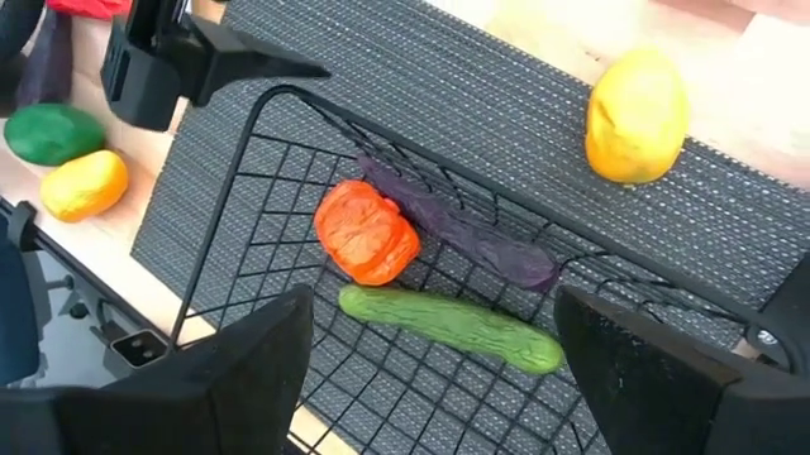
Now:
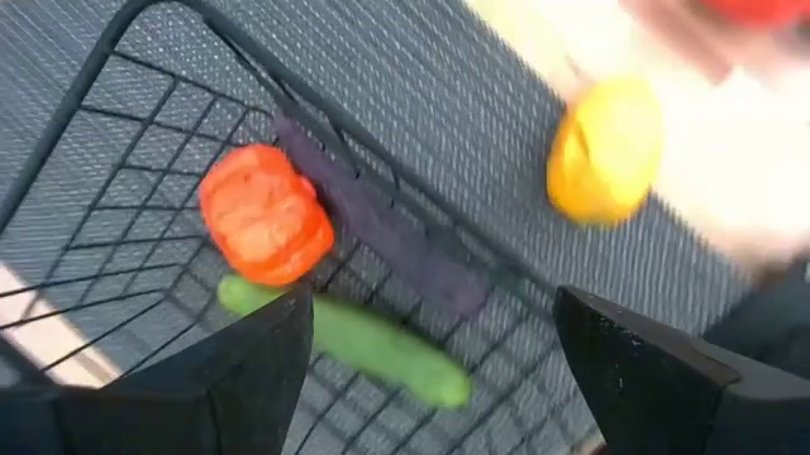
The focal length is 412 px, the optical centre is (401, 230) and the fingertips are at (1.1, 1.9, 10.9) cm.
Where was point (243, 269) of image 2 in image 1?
[353, 273]
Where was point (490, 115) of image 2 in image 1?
[529, 115]
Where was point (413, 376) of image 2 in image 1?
[509, 352]
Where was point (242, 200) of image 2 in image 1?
[343, 221]
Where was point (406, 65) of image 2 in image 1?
[452, 95]
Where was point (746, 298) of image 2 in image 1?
out of view
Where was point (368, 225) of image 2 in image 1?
[444, 225]
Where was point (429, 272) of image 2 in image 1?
[500, 253]
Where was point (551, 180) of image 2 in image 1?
[589, 153]
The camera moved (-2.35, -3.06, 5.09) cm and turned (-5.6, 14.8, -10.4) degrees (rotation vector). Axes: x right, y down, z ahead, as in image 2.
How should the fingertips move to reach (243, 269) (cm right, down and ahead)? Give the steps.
Same point in image 1: (353, 273)
Lens distortion: small
Corrected for the turn = (353, 273) rotated by (5.6, -14.8, 10.4) degrees = (236, 214)
Disparity in y = 214 - 269 = -55 px
Pixels from centre = 214 - 230 = -16 px
Depth = (focal length * move down - pixels from centre * move ahead) / disparity = (412 * (-3.06) - (-16) * 5.09) / (-55) = (-1260.72 - (-81.44)) / (-55) = -1179.28 / (-55) = 21.4 cm
Right of the camera = (x - centre x) * depth / focal length = (243 - 401) * 21.4 / 412 = -8.2 cm
Down from the camera = (y - centre y) * depth / focal length = (269 - 230) * 21.4 / 412 = 2.0 cm
From the fingertips = (right, down, depth) - fingertips = (-8.2, 2.0, 21.4) - (1.1, 1.9, 10.9) = (-9.3, 0.1, 10.5) cm
If I closed now, would that point be between the fingertips? no
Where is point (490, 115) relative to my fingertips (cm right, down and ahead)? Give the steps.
Same point in image 1: (529, 115)
Lens distortion: small
Corrected for the turn = (529, 115) rotated by (5.6, -14.8, 10.4) degrees = (443, 93)
Disparity in x = 443 - 490 = -47 px
Pixels from centre = 443 - 401 = 42 px
Depth = (focal length * move right - pixels from centre * move ahead) / disparity = (412 * (-2.35) - 42 * 5.09) / (-47) = (-968.2 - 213.78) / (-47) = -1181.98 / (-47) = 25.1 cm
Right of the camera = (x - centre x) * depth / focal length = (490 - 401) * 25.1 / 412 = 5.4 cm
Down from the camera = (y - centre y) * depth / focal length = (115 - 230) * 25.1 / 412 = -7.0 cm
From the fingertips = (right, down, depth) - fingertips = (5.4, -7.0, 25.1) - (1.1, 1.9, 10.9) = (4.3, -8.9, 14.2) cm
If I closed now, would that point be between the fingertips? no
